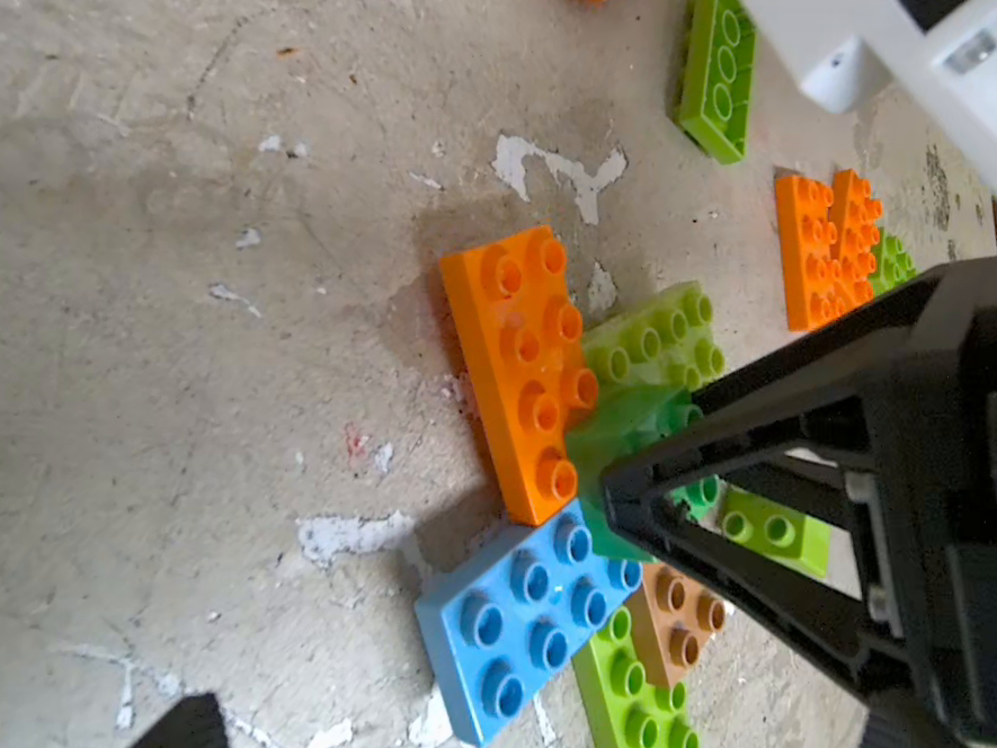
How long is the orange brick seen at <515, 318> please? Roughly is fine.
I make the orange brick seen at <515, 318> about 6 cm.

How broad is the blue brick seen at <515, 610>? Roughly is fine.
It's about 5 cm across.

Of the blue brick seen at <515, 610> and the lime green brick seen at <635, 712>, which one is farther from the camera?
The lime green brick is the farther one.

